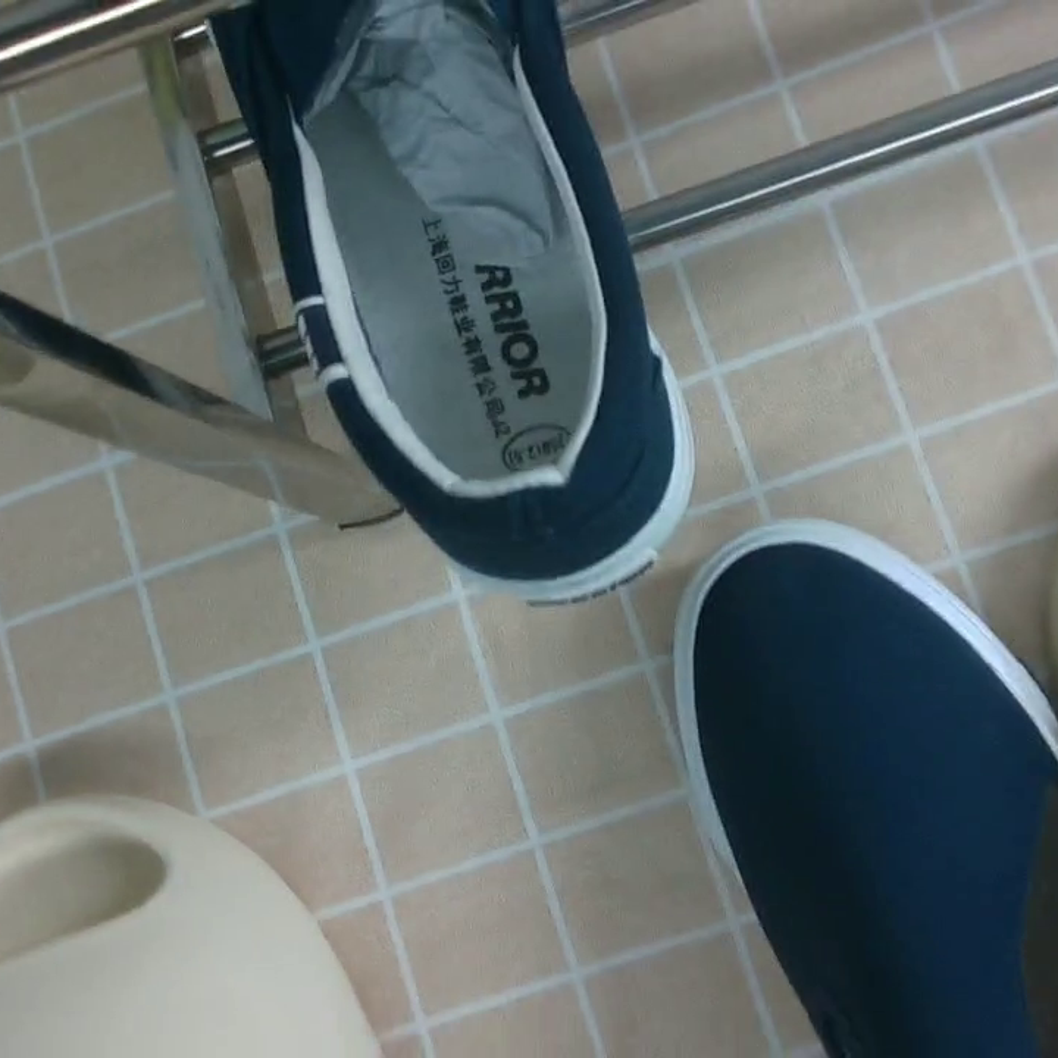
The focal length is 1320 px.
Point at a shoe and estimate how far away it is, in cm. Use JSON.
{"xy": [495, 379], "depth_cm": 29.2}
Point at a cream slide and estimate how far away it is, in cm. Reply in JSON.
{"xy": [124, 942], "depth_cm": 35.5}
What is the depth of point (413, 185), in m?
0.295
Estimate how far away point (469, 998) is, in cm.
38.5
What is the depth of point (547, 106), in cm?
27.0
